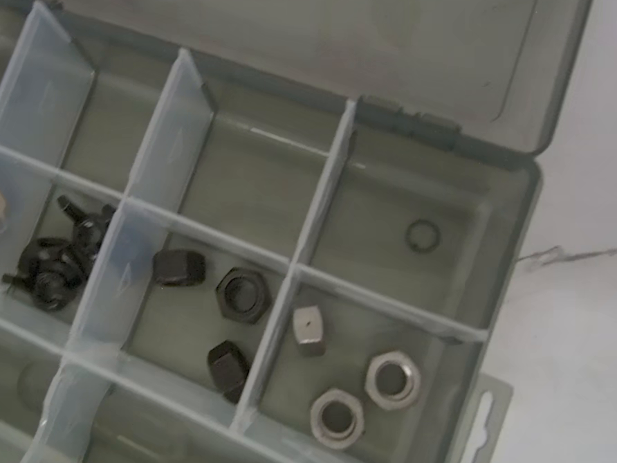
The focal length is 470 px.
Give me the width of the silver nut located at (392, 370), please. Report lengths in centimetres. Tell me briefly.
Maybe 2.4 centimeters.
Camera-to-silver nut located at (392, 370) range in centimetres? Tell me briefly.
That's 21.4 centimeters.
